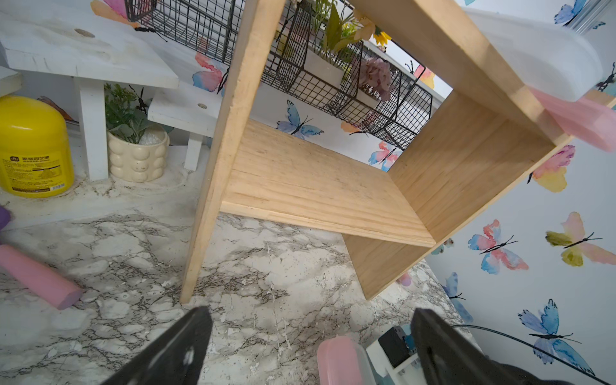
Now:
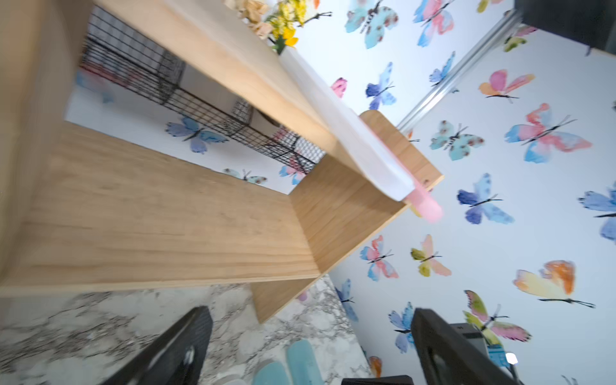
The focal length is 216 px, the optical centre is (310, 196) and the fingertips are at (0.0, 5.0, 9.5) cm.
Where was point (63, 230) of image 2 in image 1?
[244, 174]
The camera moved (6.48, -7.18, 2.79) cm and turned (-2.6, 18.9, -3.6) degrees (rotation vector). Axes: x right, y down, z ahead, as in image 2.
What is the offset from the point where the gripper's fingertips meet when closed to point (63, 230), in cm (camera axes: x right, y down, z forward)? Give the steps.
In image 1: (244, 174)
Lens distortion: small
Corrected for the turn = (244, 174) rotated by (2.6, -18.9, 3.6) degrees = (155, 152)
Parallax in x = 155 - 63 = 92 px
Pixels from centre = 155 - 310 = -155 px
Depth = (focal length × move right - pixels from centre × move ahead) / parallax = (216 × 6.48 - (-155) × 2.79) / 92 = (1399.68 - (-432.45)) / 92 = 1832.13 / 92 = 19.9 cm
Right of the camera ≈ -22.9 cm
Down from the camera ≈ 2.9 cm
From the fingertips = (right, down, depth) - fingertips = (-22.9, 2.9, 19.9) - (0.0, 5.0, 9.5) = (-22.9, -2.1, 10.4) cm
Between the fingers? no
